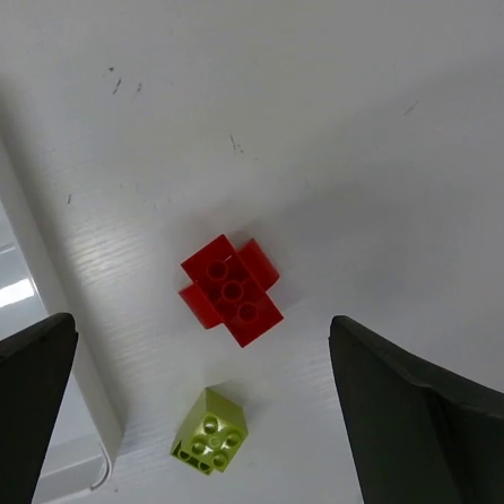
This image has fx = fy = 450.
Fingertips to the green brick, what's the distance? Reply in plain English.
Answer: The distance separating the green brick from the fingertips is 15.2 cm.
